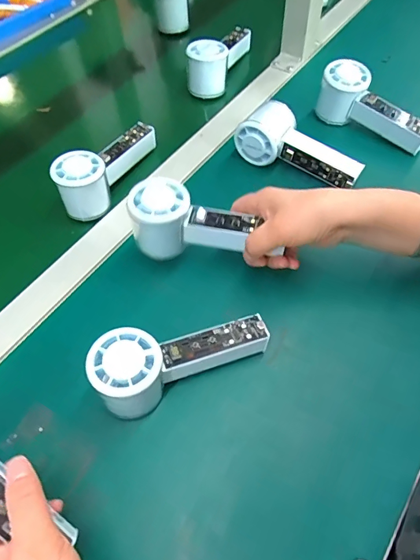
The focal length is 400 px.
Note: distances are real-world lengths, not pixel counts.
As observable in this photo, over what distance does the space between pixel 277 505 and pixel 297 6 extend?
24.11 inches

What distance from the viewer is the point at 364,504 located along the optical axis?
31.1 cm

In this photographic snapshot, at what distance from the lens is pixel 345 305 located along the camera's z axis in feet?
1.34

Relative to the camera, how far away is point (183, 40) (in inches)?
26.22

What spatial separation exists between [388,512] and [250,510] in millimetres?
104

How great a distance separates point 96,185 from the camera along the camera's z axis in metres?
0.44

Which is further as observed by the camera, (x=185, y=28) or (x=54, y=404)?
(x=185, y=28)

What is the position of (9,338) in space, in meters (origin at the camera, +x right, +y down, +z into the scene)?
(-0.183, 0.054, 0.370)

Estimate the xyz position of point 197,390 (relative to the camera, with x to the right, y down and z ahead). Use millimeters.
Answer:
(-11, 95, 346)

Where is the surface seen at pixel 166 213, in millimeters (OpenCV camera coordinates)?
(-39, -60, 363)

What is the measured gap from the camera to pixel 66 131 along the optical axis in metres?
0.99

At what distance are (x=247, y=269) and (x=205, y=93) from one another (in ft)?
1.00

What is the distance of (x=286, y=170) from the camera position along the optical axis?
49.1 centimetres

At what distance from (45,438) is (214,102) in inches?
19.03

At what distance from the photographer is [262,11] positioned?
2.891 feet

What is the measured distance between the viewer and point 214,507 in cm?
31.4

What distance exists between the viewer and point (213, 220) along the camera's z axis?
0.38 meters

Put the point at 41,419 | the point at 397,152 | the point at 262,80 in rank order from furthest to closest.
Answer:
1. the point at 262,80
2. the point at 397,152
3. the point at 41,419

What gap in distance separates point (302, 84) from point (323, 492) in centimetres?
55.9

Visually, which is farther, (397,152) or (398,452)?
(397,152)

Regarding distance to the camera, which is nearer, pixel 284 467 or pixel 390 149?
pixel 284 467

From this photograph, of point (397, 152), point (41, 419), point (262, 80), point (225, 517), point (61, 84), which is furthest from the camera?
point (61, 84)

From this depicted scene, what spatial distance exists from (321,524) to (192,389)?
0.14 metres
